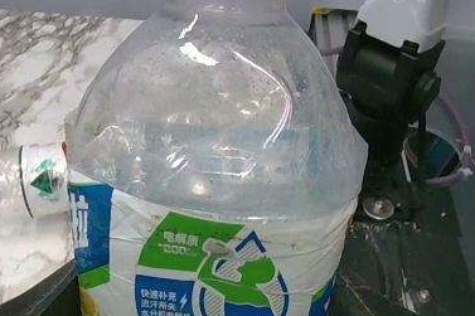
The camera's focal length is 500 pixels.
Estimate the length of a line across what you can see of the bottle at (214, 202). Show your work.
Real size ~ 6.3 cm
Edges: (71, 202), (355, 202)
Apparent size = 355 - 71 = 284 px
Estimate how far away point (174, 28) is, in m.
0.104
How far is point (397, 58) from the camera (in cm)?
41.3
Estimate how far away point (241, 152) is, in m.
0.099
